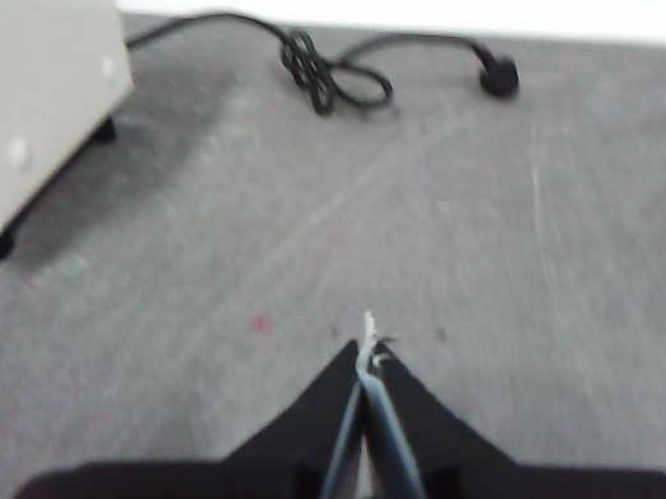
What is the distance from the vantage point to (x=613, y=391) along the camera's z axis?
0.253m

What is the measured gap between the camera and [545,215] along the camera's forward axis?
0.365m

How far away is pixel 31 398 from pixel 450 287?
0.203m

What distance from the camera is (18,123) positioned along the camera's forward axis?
0.302 m

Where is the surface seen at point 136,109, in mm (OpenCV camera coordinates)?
(-160, -114, 479)

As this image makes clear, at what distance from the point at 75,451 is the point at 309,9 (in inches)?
23.22

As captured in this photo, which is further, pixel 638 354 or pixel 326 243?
pixel 326 243

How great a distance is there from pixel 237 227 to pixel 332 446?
277 mm

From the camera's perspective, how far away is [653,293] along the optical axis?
1.000ft

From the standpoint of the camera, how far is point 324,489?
0.077 metres

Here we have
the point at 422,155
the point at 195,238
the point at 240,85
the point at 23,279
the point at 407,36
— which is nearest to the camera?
the point at 23,279

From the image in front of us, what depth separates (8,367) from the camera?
0.862ft

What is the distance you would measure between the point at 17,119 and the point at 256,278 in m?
0.144

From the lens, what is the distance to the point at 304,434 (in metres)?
0.086

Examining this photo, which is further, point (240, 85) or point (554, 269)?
point (240, 85)

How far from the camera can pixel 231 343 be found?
27.6 centimetres

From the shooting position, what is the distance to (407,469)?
0.081 metres

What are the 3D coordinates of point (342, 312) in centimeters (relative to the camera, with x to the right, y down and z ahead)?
(0.5, 3.3, 29.3)

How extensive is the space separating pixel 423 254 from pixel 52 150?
22.1 cm

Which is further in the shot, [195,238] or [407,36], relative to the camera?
[407,36]

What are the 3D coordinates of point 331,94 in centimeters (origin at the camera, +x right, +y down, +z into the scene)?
(-0.1, -12.9, 47.5)

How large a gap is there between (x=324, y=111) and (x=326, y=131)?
0.030 meters

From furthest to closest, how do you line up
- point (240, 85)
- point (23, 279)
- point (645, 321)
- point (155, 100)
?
point (240, 85) → point (155, 100) → point (23, 279) → point (645, 321)
